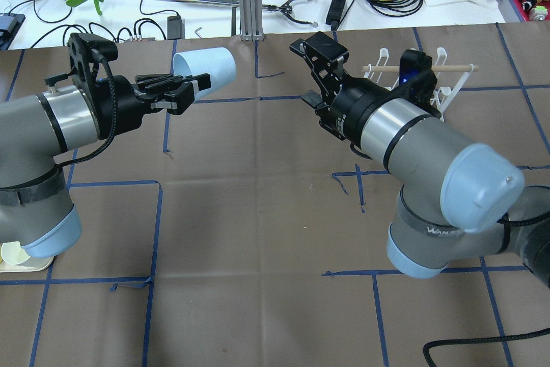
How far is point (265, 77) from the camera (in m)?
1.01
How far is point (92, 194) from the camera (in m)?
0.89
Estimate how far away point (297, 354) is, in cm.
71.6
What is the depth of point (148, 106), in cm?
47.2
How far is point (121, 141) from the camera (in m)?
0.95
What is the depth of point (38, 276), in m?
0.81
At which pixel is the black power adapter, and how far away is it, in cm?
(175, 26), 120.4 cm
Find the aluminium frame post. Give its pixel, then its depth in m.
(251, 29), 1.032 m
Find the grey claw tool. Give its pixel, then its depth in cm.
(286, 8), 120.9 cm
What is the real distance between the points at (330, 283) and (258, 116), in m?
0.46
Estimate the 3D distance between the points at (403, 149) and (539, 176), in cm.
71.7
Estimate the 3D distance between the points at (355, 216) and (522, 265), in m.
0.36
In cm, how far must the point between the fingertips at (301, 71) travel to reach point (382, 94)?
16.4
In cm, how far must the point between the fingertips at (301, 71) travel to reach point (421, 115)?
22.0
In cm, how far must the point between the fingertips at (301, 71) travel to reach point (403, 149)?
23.6
